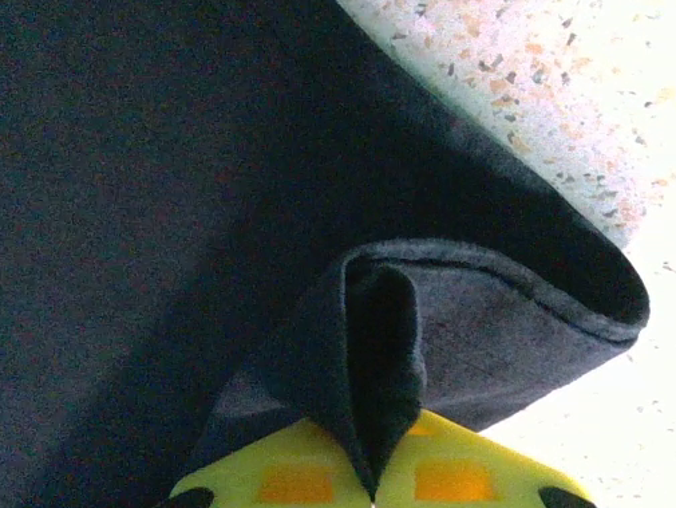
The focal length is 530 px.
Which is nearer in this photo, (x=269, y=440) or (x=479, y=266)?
(x=269, y=440)

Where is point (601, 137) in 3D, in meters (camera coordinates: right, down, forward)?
(0.060, -0.027, 0.116)

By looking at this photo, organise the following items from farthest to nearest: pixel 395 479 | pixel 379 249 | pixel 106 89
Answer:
pixel 106 89
pixel 379 249
pixel 395 479

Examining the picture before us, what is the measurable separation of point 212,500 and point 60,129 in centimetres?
13.2

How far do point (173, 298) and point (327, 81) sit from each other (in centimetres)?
9.1

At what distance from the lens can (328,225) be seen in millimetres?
146

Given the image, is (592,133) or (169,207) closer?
(592,133)

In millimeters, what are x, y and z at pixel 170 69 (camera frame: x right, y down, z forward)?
(-43, -48, 136)

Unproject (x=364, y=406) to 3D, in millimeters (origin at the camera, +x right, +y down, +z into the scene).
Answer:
(4, 25, 86)

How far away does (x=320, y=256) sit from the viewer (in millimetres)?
152

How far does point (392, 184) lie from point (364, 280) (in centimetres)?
4.2

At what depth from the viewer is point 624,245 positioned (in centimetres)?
12.6

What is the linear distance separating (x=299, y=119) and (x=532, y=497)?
0.334ft

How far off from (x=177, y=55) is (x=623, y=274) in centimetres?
12.2

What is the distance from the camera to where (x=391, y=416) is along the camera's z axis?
83mm

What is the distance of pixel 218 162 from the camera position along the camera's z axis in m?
0.15

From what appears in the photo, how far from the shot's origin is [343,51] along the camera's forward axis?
12.1cm

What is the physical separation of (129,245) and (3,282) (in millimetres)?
58

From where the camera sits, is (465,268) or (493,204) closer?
(465,268)

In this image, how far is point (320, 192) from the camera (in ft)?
0.47

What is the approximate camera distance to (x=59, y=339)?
0.20 m

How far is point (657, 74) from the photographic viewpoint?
0.11m

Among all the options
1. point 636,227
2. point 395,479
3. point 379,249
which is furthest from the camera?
point 636,227
